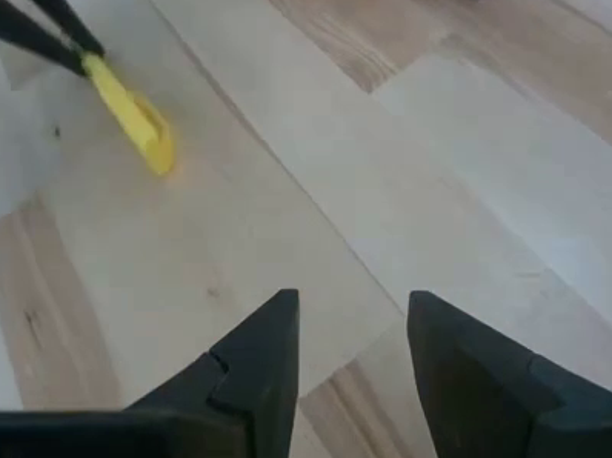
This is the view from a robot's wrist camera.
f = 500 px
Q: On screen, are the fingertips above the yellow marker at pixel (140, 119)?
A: No.
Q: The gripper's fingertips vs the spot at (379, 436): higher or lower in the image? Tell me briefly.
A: In the image, the gripper's fingertips appear higher than the spot at (379, 436).
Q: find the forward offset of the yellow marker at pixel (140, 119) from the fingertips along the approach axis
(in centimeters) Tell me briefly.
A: About 12.3 cm.
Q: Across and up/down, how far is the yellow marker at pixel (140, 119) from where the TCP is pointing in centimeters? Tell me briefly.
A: You'd go 8.4 cm to the left and 2.2 cm up.
